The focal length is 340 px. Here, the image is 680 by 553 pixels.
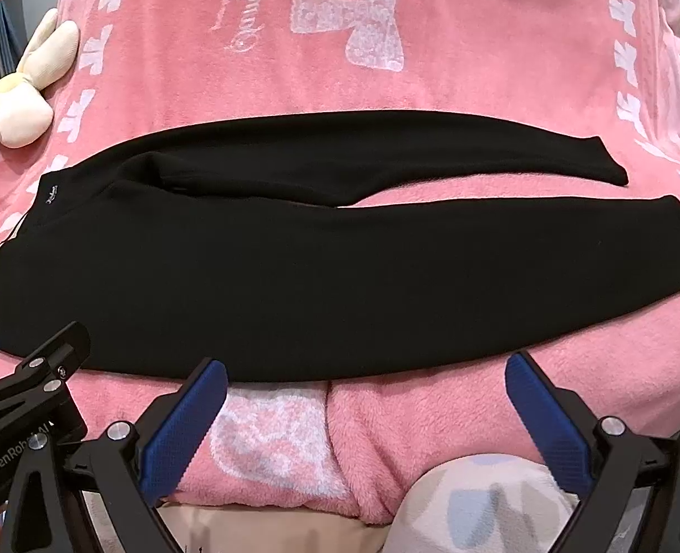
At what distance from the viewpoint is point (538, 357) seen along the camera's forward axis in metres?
0.18

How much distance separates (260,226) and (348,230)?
0.07 metres

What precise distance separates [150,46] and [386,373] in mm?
647

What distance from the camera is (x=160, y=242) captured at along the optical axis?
0.27 metres

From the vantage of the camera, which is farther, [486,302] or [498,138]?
[498,138]

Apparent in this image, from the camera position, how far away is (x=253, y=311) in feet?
0.73

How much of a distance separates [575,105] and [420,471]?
23.82 inches

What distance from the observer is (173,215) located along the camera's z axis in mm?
291

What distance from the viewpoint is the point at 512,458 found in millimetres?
163

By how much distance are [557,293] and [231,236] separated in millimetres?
250

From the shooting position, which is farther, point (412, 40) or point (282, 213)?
point (412, 40)

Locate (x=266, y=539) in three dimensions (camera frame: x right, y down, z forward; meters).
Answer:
(-0.050, 0.166, 0.165)

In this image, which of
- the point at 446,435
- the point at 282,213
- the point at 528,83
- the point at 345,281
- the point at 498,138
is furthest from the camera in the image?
the point at 528,83

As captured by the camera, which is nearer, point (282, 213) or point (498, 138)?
point (282, 213)

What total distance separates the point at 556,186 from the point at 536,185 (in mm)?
25

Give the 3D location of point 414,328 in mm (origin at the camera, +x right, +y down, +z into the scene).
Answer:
(44, 32, 202)

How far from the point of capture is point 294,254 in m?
0.25

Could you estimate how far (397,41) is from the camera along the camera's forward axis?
45.7 centimetres

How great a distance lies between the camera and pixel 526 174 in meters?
0.31

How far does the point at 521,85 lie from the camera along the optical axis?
43.5cm

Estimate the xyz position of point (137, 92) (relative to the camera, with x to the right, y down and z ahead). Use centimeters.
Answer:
(-35.8, -30.7, 45.0)

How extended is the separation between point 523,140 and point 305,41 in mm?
372

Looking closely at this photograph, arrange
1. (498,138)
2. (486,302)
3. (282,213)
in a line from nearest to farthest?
1. (486,302)
2. (282,213)
3. (498,138)
